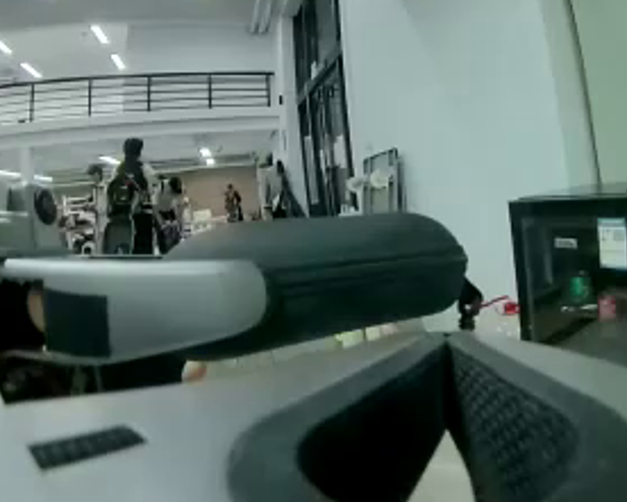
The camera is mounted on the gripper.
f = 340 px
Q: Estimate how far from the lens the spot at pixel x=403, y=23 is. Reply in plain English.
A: Approximately 2.07 m.
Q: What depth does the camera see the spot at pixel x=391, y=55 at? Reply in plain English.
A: Looks like 2.31 m.
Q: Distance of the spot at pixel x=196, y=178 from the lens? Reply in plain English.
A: Close to 8.96 m.
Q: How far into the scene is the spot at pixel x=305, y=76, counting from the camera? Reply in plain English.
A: The spot at pixel x=305, y=76 sits about 6.33 m away.
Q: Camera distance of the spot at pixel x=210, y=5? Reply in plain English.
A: Approximately 6.76 m.
